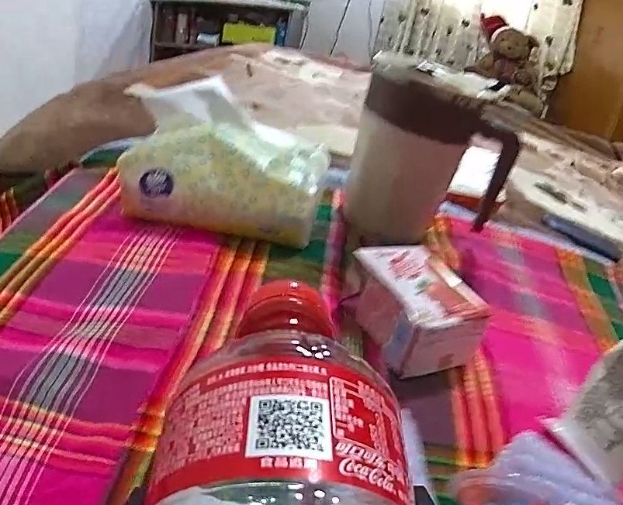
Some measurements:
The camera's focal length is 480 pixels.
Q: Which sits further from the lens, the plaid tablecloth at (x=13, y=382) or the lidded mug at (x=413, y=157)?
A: The lidded mug is further.
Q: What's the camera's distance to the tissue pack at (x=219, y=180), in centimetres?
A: Estimated at 29.9 cm.
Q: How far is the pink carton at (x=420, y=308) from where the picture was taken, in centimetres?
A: Looks like 23.3 cm.
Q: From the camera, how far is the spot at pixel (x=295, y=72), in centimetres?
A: Roughly 129.5 cm.
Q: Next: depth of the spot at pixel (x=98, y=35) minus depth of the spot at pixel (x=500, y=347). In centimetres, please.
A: 141.0 cm behind.
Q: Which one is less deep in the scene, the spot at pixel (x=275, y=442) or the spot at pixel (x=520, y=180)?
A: The spot at pixel (x=275, y=442) is nearer the lens.
